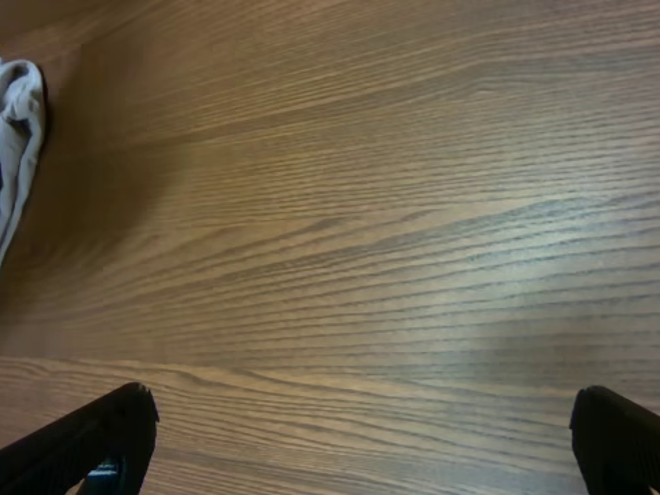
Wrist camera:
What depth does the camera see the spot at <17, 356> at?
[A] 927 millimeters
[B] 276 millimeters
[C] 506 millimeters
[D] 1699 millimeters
[C] 506 millimeters
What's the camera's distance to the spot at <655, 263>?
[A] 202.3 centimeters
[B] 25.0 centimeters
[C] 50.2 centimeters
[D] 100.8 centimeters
[B] 25.0 centimeters
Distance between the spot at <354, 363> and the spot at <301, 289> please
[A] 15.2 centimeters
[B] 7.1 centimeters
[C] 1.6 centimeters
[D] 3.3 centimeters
[B] 7.1 centimeters
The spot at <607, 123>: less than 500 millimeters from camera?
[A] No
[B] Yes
[B] Yes
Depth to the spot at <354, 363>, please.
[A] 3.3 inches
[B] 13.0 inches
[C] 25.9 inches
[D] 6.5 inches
[B] 13.0 inches
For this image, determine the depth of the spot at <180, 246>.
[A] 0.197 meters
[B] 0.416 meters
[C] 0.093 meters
[B] 0.416 meters
